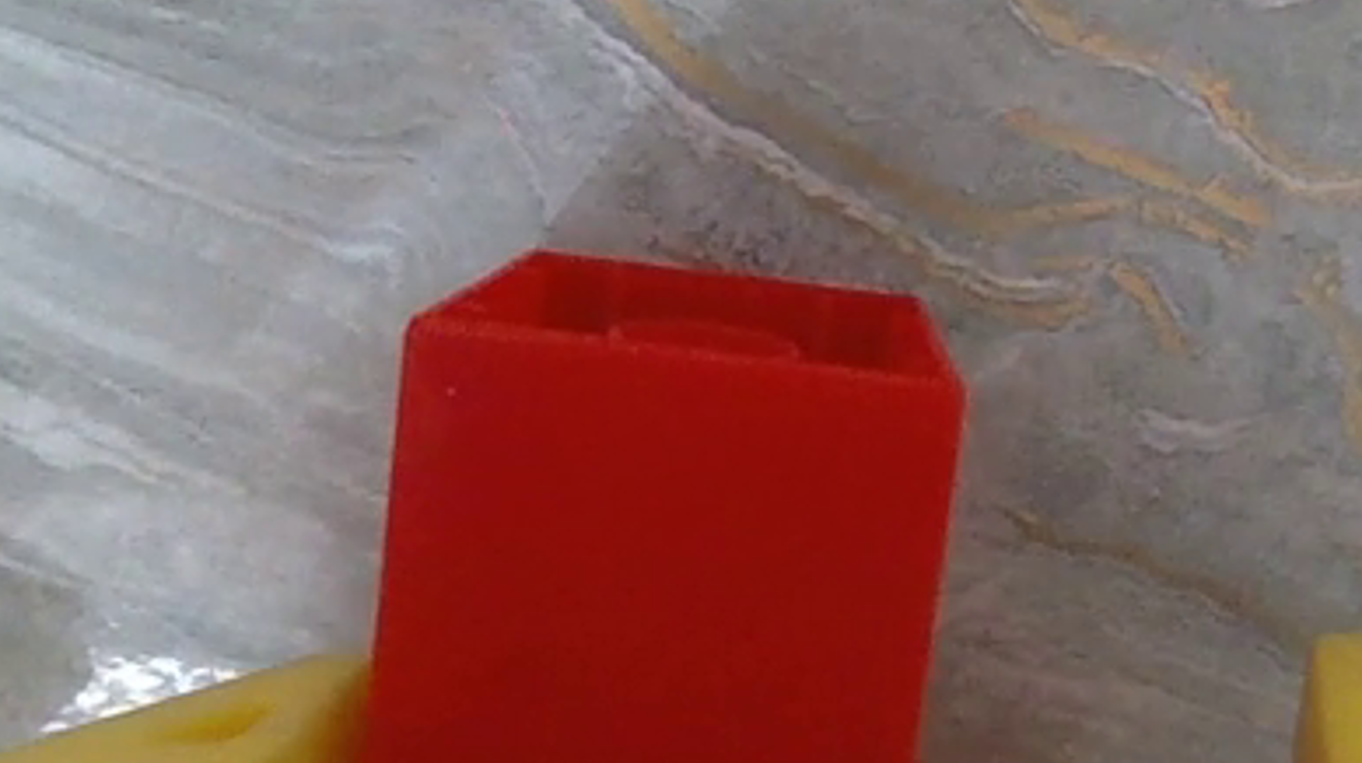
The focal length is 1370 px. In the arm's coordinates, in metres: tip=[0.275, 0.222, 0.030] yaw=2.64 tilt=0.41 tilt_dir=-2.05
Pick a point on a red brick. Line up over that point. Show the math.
Red brick: pixel (656, 631)
Going straight down, the gripper lands at: (857, 711)
Gap right in the picture ≈ -0.010 m
Gap up in the picture ≈ 0.013 m
Picture right, in the arm's axes = (cos(yaw), sin(yaw)) = (cos(2.64), sin(2.64)) = (-0.877, 0.481)
Picture up, in the arm's axes = (-sin(yaw), cos(yaw)) = (-0.481, -0.877)
Move = gap right * picture right + gap up * picture up = -0.010 * (-0.877, 0.481) + 0.013 * (-0.481, -0.877) = (0.003, -0.016) m
New position = tip + move = (0.275, 0.222) + (0.003, -0.016) = (0.278, 0.206) m
Distance to move = sqrt(0.003^2 + (-0.016)^2) = 0.016 m
Already lined up (within 0.02 m)? 0.016 < 0.02, so yes
